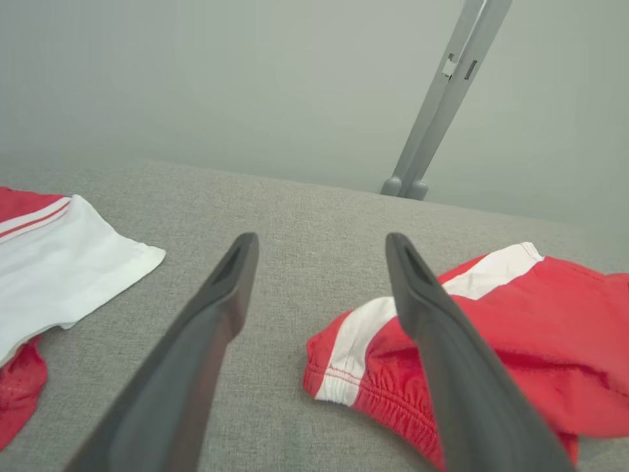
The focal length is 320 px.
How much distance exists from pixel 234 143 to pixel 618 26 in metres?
0.745

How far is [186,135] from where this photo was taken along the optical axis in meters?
0.618

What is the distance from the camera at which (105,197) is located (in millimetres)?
295

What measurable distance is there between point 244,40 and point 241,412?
0.544m

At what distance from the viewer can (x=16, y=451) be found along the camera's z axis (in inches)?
5.92

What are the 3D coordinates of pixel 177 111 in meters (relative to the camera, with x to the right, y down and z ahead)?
(-0.256, -0.233, 0.587)

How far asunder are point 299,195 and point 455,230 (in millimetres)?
191

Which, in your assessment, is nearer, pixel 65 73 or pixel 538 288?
pixel 538 288

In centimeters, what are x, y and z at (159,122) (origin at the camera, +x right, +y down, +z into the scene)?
(-29.5, -21.7, 59.6)

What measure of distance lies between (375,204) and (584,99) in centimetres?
57.4

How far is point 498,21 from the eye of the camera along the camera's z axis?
1.725 ft

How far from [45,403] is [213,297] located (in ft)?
0.555

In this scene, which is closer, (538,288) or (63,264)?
(63,264)

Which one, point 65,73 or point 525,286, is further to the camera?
point 65,73

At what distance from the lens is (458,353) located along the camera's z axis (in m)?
0.067

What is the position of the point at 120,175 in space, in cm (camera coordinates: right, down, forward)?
(-20.4, -6.4, 32.9)

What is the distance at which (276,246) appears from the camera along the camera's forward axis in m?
0.290

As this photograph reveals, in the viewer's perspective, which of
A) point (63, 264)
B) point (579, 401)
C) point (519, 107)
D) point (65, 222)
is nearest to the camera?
point (579, 401)

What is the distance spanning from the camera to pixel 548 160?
2.353 ft

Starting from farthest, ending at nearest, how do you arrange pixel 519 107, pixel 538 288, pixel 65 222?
pixel 519 107 > pixel 538 288 > pixel 65 222

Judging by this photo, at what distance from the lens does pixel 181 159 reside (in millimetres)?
652

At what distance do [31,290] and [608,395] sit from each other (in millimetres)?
342

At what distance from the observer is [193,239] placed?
0.274 meters
